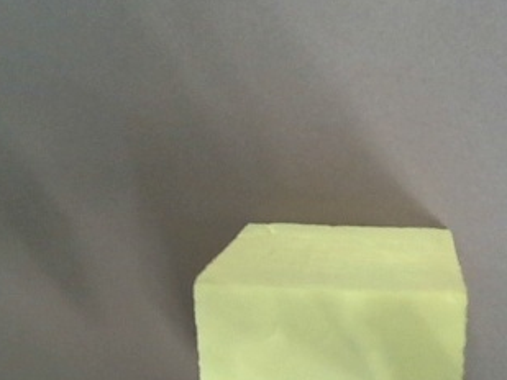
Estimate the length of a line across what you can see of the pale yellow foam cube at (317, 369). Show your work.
Actual size ≈ 6.2 cm
Endpoints: (200, 366), (461, 373)
Size in the image = sqrt((461 - 200)^2 + (373 - 366)^2) = 261 px
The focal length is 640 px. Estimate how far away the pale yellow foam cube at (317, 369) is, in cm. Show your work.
Distance = focal length * actual size / size in the image = 640 * 6.2 / 261 = 15.2 cm
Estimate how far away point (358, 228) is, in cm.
19.8
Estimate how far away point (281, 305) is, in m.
0.148
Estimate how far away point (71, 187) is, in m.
0.208
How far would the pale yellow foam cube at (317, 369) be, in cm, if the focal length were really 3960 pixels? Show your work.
Distance = focal length * actual size / size in the image = 3960 * 6.2 / 261 = 94.1 cm
